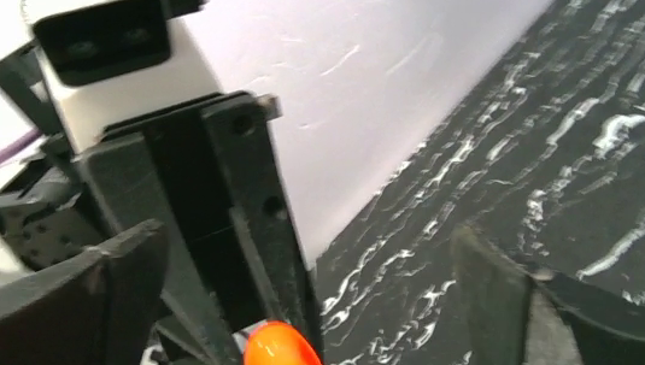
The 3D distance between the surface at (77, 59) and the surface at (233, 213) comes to seven centimetres.
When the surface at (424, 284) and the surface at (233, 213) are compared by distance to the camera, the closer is the surface at (233, 213).
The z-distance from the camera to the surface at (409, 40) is sixty-four centimetres.
